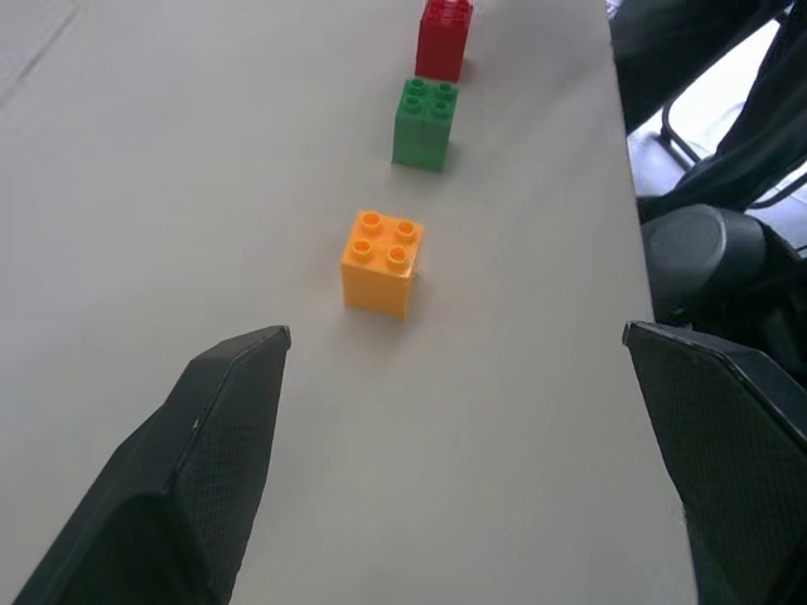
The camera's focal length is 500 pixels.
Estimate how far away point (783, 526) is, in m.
0.061
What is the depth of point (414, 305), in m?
0.231
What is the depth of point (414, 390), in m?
0.208
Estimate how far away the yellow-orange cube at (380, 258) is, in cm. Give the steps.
True span ~ 4.2 cm
Opposite edges: (368, 309), (391, 217)
Span in pixels = sqrt((391 - 368)**2 + (309 - 217)**2) = 95 px
Distance from the camera = focal length * true span / span in pixels = 500 * 4.2 / 95 = 22.1 cm
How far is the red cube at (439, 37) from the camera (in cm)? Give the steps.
True span ~ 2.8 cm
Opposite edges: (420, 34), (465, 42)
Span in pixels = sqrt((465 - 420)**2 + (42 - 34)**2) = 46 px
Distance from the camera = focal length * true span / span in pixels = 500 * 2.8 / 46 = 30.4 cm
